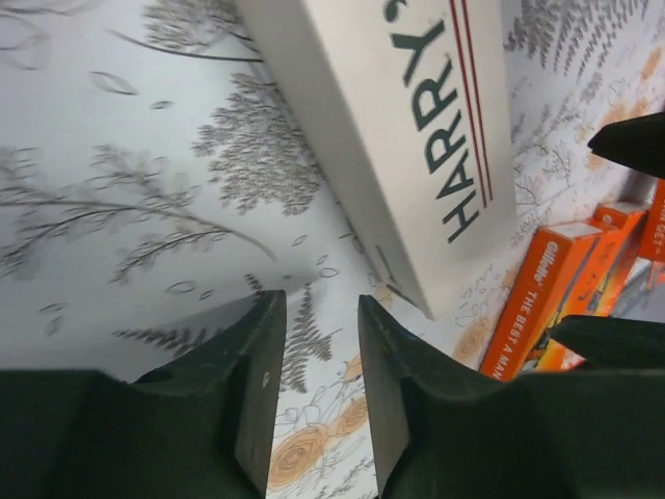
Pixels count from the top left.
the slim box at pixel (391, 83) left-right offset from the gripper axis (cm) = 1.7 to the right
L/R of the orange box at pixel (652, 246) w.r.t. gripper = right
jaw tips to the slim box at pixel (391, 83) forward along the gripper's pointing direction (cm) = 1.0
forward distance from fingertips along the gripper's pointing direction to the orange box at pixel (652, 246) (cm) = 13.9
